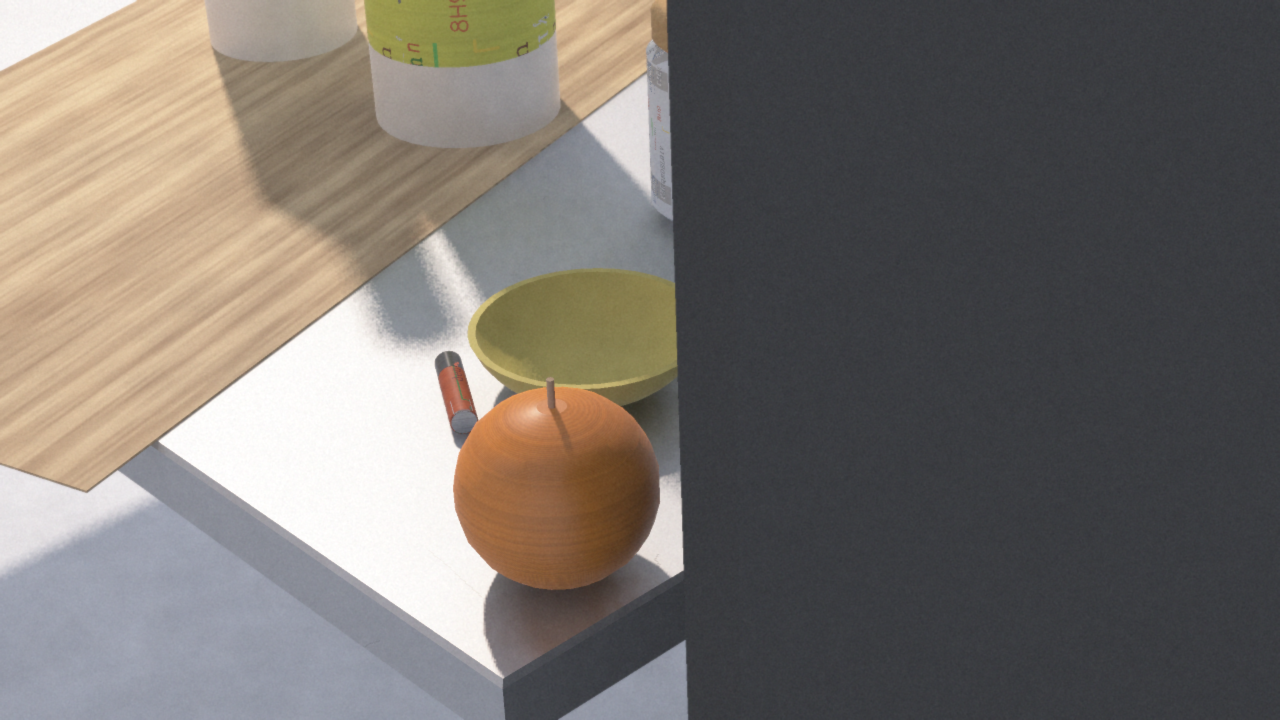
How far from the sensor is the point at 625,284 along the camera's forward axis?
847 mm

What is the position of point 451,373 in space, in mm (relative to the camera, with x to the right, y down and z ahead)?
(-70, 5, 812)

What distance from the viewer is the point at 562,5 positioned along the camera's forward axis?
1150 millimetres

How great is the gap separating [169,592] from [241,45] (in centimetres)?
75.5

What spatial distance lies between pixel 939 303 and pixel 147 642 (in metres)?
1.244

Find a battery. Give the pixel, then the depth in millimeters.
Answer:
(455, 392), 800 millimeters

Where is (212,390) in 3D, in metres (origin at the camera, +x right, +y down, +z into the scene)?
(-0.162, 0.012, 0.826)

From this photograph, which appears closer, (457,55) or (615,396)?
(615,396)

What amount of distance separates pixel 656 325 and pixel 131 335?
21.0cm

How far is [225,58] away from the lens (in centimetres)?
110.4

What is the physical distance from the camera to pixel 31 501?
186.4cm

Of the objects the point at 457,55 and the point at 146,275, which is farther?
the point at 457,55

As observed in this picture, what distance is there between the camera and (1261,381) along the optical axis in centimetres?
70.4

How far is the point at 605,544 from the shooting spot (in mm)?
684

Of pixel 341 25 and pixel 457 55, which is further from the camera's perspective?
pixel 341 25

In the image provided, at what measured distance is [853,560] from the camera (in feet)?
1.882

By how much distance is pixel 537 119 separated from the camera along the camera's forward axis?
1.014 meters

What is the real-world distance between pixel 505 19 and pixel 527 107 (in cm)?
4.7
